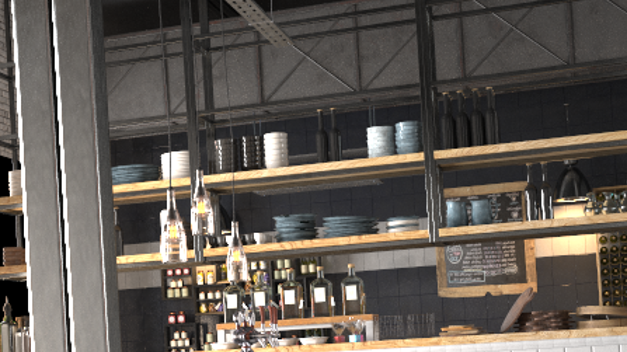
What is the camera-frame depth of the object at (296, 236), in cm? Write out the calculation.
Opposite edges: (276, 236), (316, 233)
Physical size across the view ≈ 33.8 cm
Size in pixels = √((316 − 276)² + (236 − 233)²) = 40 px
Focal length ≈ 1240 px
Depth = focal length × physical size / size in pixels = 1240 × 33.8 / 40 = 1047.8 cm
